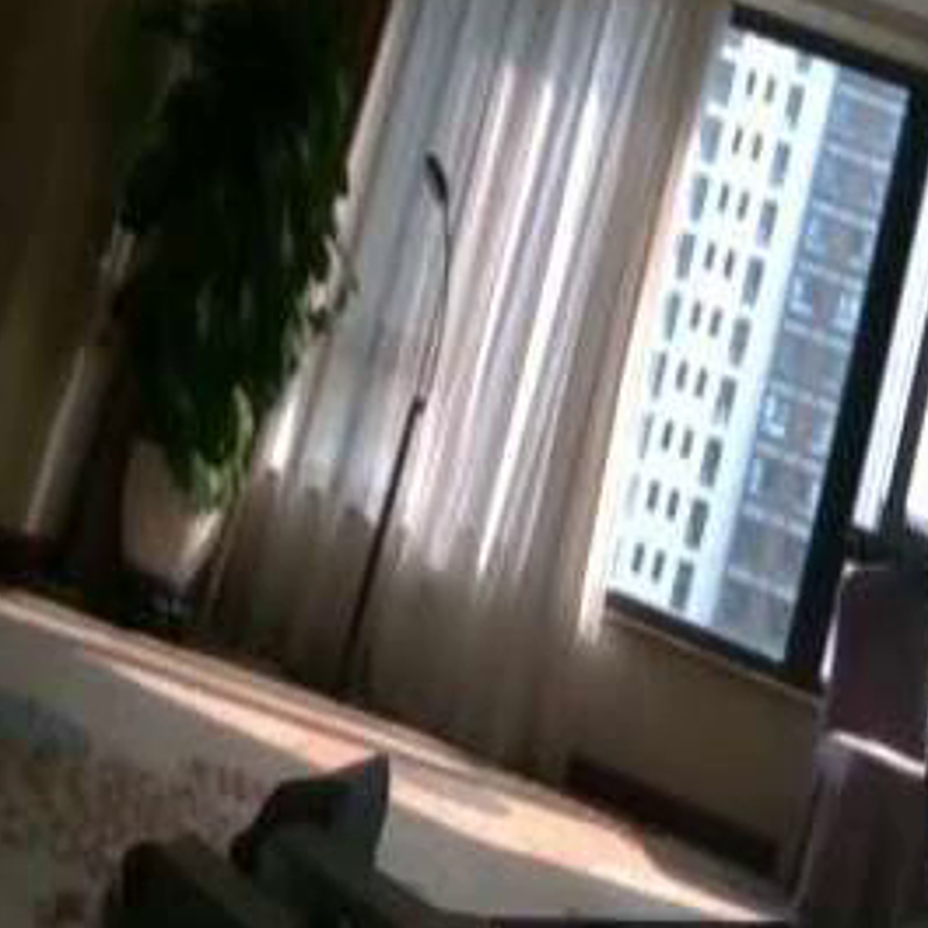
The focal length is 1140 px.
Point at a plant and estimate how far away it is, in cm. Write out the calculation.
Location: (232, 183)
Edges: (120, 204), (333, 222)
Span in the image = √((333 - 120)² + (222 - 204)²) = 214 px
Actual span ≈ 61.0 cm
Depth = focal length × actual span / span in the image = 1140 × 61.0 / 214 = 325.0 cm
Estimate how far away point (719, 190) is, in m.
4.30
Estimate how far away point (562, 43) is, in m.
4.18
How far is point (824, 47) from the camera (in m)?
4.30
